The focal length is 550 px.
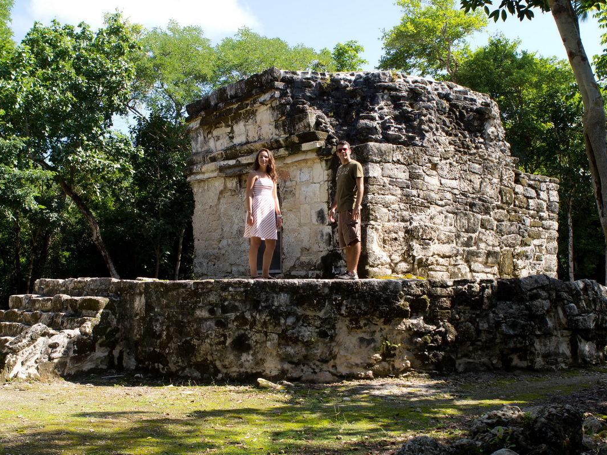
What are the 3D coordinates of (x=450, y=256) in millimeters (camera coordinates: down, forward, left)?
(414, 7718, -2084)

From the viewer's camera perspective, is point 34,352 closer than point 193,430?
No

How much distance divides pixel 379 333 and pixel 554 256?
17.9 feet

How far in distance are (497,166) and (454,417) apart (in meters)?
5.52

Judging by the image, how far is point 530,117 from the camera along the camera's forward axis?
19062 millimetres

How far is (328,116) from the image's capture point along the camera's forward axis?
754 cm

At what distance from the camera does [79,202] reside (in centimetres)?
1515

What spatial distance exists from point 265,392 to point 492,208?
16.7 feet

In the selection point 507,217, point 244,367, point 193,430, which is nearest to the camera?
point 193,430

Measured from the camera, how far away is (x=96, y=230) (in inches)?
615

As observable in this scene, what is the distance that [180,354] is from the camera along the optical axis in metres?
5.73

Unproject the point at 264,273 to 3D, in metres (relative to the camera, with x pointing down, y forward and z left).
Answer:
(0.53, 6.40, 0.45)

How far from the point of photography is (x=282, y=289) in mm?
5358

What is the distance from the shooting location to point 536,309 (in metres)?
5.86

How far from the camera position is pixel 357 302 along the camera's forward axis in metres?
5.30

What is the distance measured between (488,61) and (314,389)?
62.4ft

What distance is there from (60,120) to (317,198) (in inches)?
369

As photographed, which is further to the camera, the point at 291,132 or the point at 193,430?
the point at 291,132

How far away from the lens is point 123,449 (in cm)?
336

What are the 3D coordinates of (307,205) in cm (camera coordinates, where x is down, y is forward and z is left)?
(-30, 752, -6)

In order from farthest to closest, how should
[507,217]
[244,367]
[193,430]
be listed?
[507,217] > [244,367] > [193,430]

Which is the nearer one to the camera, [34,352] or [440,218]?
[34,352]

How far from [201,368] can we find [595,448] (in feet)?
11.9
